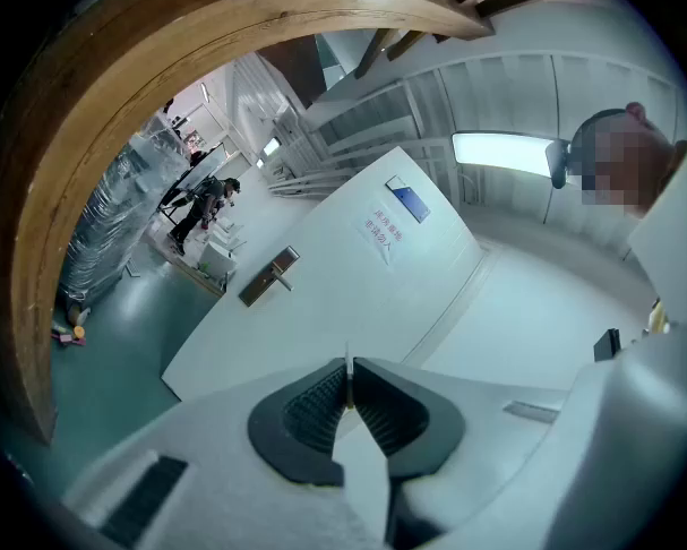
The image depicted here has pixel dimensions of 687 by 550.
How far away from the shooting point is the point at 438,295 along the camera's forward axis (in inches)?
34.93

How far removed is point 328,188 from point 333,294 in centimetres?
205.1

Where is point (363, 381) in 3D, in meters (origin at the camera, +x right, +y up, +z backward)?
(0.012, -0.061, -0.087)

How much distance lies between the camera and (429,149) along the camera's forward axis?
983 mm

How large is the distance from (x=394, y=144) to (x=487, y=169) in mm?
729

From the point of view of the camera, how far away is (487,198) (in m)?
1.118

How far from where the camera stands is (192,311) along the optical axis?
5.486 ft

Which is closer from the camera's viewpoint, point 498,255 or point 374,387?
point 374,387

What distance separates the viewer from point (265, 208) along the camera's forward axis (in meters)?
3.789

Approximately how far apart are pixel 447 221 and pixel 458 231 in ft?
0.341

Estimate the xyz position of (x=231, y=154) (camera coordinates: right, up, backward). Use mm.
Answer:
(-2958, 3214, -3497)

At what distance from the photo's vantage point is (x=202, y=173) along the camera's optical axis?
1.784 metres

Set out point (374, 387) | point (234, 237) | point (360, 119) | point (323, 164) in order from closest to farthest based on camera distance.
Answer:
point (374, 387) < point (360, 119) < point (323, 164) < point (234, 237)

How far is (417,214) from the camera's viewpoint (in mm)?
857

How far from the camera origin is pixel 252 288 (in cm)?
72.3

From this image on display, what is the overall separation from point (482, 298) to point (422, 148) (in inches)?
43.35

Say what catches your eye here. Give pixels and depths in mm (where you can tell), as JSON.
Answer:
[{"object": "lock plate", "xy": [271, 275], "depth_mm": 737}, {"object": "key", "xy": [348, 362]}]

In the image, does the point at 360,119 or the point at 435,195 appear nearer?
the point at 435,195
